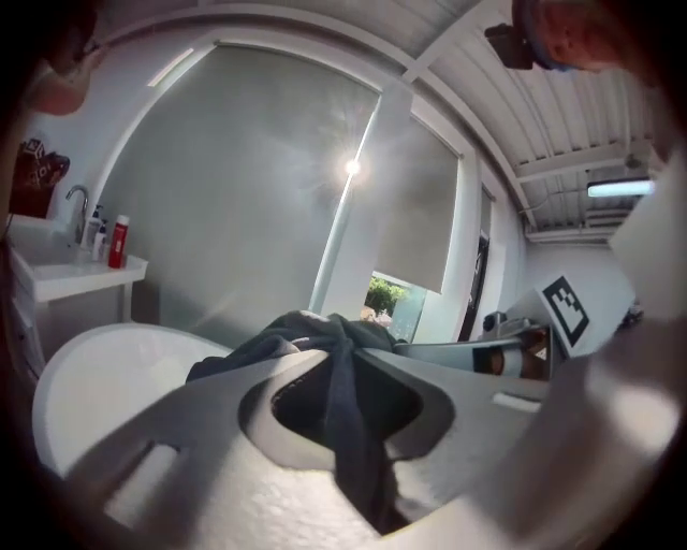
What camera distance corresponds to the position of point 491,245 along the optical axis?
1.58 m

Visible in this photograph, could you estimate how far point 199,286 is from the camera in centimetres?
63.3

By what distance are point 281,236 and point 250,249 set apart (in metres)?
0.17

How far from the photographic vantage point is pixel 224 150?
0.62 m

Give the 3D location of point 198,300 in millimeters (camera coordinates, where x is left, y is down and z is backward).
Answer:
(714, 140, -632)

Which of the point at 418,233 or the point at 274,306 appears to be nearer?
the point at 274,306

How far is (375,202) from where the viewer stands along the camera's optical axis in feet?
2.58

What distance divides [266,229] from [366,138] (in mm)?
841

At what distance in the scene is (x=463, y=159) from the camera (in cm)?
125.3

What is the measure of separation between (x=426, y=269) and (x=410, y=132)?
112.5 centimetres

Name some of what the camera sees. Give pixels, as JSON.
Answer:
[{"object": "cloth", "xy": [350, 430]}]

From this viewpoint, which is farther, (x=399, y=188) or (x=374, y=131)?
(x=399, y=188)

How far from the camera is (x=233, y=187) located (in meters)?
0.67

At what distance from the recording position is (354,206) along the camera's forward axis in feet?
2.46

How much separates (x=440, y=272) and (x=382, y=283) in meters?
0.49

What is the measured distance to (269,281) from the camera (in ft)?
2.51

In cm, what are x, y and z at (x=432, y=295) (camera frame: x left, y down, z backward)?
(-76.5, 21.2, -131.2)

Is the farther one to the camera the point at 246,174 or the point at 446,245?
the point at 446,245
